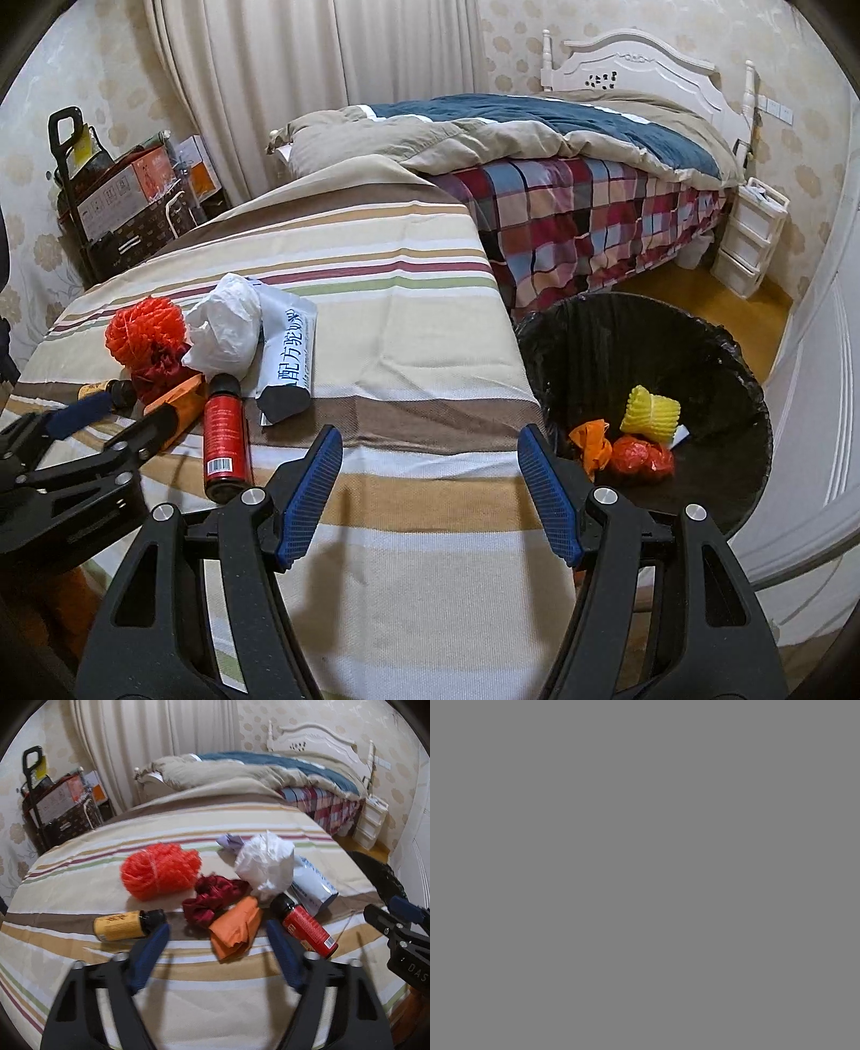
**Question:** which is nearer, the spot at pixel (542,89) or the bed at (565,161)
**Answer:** the bed at (565,161)

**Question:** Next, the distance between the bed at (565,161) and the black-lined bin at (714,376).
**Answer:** approximately 19.2 inches

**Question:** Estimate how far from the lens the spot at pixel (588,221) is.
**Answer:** approximately 25.0 inches

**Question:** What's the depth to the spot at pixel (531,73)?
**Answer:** approximately 71.6 inches

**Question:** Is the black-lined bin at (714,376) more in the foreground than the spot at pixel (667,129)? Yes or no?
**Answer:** yes

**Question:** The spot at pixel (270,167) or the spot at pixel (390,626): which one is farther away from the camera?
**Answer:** the spot at pixel (270,167)

